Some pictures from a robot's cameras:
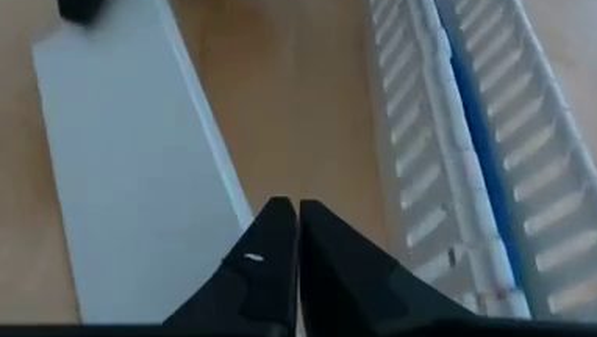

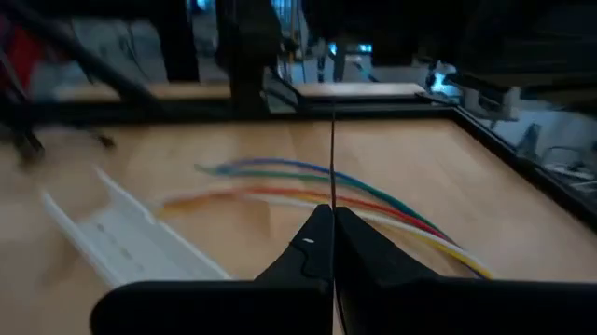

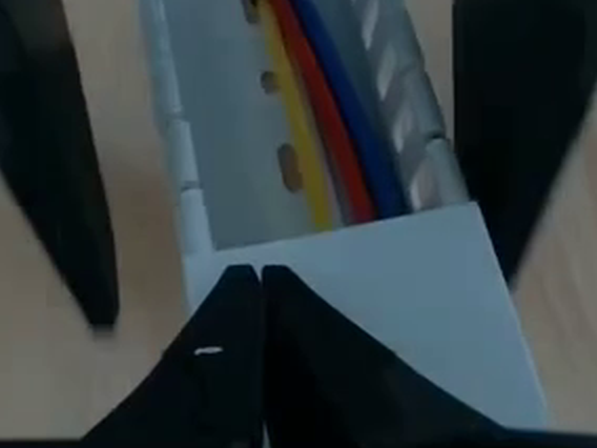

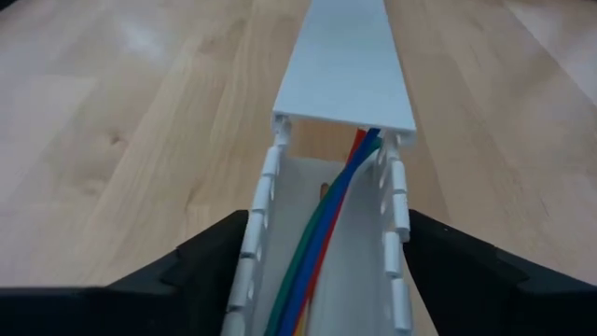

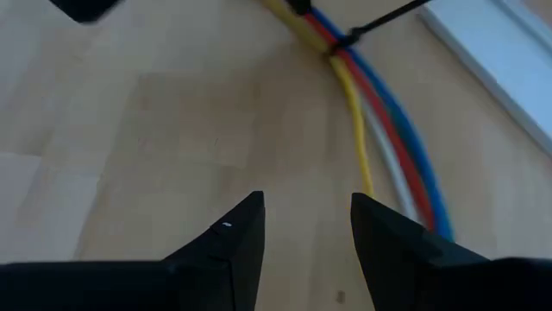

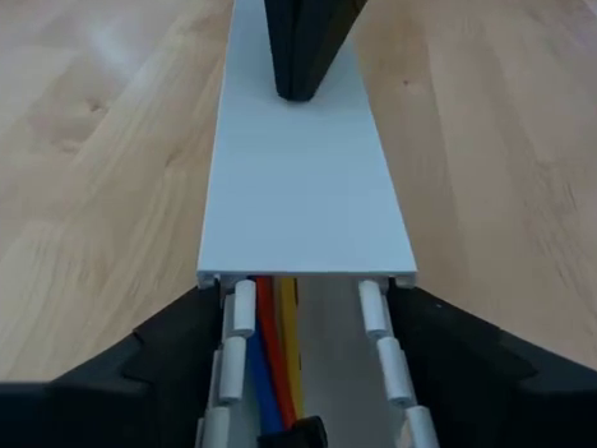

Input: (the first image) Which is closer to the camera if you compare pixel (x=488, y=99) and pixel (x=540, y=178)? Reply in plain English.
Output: Weighing pixel (x=488, y=99) against pixel (x=540, y=178) for camera distance, the nearer is pixel (x=540, y=178).
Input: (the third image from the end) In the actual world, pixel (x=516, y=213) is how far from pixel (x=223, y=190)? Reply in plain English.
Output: As the crow flies, pixel (x=516, y=213) to pixel (x=223, y=190) is 146mm.
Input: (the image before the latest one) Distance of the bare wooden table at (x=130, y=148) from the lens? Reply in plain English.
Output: In camera coordinates, the bare wooden table at (x=130, y=148) has a depth of 172mm.
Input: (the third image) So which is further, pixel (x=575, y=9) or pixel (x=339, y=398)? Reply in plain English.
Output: Of pixel (x=575, y=9) and pixel (x=339, y=398), the one with the larger depth is pixel (x=575, y=9).
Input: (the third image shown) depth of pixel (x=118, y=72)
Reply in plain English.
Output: Along the camera's viewing axis, pixel (x=118, y=72) is 174mm out.
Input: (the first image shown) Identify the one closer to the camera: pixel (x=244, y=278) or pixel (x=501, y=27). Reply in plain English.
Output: Between pixel (x=501, y=27) and pixel (x=244, y=278), the nearer to the camera turns out to be pixel (x=244, y=278).
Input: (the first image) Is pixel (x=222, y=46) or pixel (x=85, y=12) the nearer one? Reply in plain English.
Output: Looking at pixel (x=222, y=46) and pixel (x=85, y=12), what sits nearer the lens is pixel (x=85, y=12).
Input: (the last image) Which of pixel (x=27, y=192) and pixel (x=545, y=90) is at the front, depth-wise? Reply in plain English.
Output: Looking at pixel (x=27, y=192) and pixel (x=545, y=90), the camera sits closer to pixel (x=27, y=192).
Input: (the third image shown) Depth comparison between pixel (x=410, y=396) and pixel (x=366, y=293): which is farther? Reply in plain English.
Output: Out of pixel (x=410, y=396) and pixel (x=366, y=293), the one further from the camera is pixel (x=366, y=293).
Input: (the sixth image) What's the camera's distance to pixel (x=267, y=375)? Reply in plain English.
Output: Pixel (x=267, y=375) has a depth from the camera of 104mm.
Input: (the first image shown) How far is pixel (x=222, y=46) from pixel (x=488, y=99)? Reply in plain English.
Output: The segment joining pixel (x=222, y=46) and pixel (x=488, y=99) has a length of 116mm.
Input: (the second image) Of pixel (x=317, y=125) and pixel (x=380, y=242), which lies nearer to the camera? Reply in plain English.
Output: Of the two, pixel (x=317, y=125) and pixel (x=380, y=242), the one nearest the camera is pixel (x=380, y=242).
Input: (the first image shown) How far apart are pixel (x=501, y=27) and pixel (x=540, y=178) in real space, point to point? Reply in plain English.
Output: The 3D distance between pixel (x=501, y=27) and pixel (x=540, y=178) comes to 74mm.
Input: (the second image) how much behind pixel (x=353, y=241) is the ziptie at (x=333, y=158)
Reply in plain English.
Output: The ziptie at (x=333, y=158) is farther from the camera than pixel (x=353, y=241) by 343mm.
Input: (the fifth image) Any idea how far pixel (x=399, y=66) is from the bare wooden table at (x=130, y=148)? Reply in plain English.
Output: The vector from pixel (x=399, y=66) to the bare wooden table at (x=130, y=148) has a length of 179mm.
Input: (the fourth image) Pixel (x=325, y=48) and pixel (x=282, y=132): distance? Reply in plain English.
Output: From pixel (x=325, y=48) to pixel (x=282, y=132) it is 52mm.
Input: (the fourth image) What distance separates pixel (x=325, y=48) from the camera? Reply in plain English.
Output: Measured from the camera, pixel (x=325, y=48) is 133mm away.
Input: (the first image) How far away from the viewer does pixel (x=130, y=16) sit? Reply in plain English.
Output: The camera is separated from pixel (x=130, y=16) by 153mm.
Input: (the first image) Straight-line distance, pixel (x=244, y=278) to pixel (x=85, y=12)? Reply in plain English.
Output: The vector from pixel (x=244, y=278) to pixel (x=85, y=12) has a length of 125mm.
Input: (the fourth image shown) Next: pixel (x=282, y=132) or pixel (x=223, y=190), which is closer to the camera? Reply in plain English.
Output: Weighing pixel (x=282, y=132) against pixel (x=223, y=190) for camera distance, the nearer is pixel (x=282, y=132).
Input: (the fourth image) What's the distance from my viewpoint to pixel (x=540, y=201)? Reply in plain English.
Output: As far as I can tell, pixel (x=540, y=201) is 154mm from the camera.
